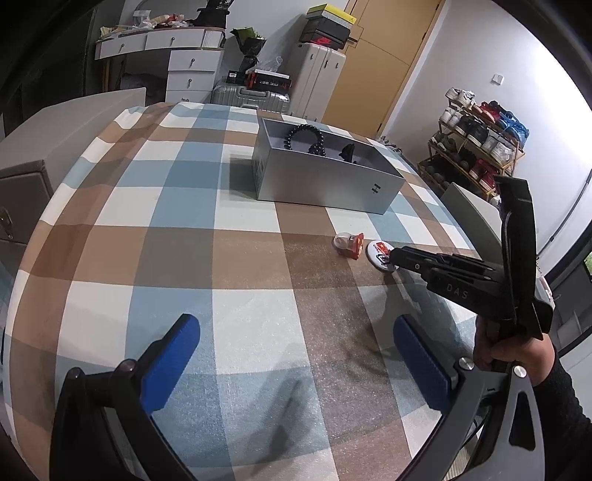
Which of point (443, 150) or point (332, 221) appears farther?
point (443, 150)

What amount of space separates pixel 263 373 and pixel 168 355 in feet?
0.243

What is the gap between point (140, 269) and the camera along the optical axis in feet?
0.483

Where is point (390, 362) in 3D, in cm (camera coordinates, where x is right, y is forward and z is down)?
(7.8, 16.1, 9.1)

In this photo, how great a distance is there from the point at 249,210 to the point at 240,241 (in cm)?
4.4

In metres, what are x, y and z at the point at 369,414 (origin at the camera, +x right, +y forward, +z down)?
(0.052, 0.128, 0.116)

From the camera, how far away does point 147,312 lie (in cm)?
13.0

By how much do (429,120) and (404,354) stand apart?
7.546 ft

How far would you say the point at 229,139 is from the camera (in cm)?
32.4

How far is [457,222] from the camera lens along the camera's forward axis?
440mm

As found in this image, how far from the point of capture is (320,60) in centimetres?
109.5

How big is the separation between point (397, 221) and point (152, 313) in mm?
316

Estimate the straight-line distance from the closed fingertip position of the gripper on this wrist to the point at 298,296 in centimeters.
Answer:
4.8

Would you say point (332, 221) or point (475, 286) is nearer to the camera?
point (475, 286)

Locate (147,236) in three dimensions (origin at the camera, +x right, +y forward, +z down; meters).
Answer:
(-0.130, 0.168, -0.015)

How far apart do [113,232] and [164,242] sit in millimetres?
56

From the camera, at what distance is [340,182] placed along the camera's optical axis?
0.245 meters

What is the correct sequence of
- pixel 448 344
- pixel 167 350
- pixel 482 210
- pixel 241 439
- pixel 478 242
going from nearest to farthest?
pixel 167 350, pixel 241 439, pixel 448 344, pixel 478 242, pixel 482 210

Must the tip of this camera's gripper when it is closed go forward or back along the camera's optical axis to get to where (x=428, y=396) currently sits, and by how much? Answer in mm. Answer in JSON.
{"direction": "back", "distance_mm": 66}

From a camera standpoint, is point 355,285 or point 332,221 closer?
point 355,285

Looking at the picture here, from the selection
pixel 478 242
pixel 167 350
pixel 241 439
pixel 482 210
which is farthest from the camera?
pixel 482 210

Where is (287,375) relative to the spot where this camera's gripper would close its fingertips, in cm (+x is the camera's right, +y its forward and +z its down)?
(-0.6, 0.5, 4.6)

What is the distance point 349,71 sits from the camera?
156.2cm

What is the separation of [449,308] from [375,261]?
0.119 metres

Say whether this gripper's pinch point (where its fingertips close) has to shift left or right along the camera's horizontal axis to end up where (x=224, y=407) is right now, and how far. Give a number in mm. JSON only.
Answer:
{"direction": "left", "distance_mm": 43}

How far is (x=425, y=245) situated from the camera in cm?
29.7

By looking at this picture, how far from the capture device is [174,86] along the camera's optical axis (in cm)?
104.0
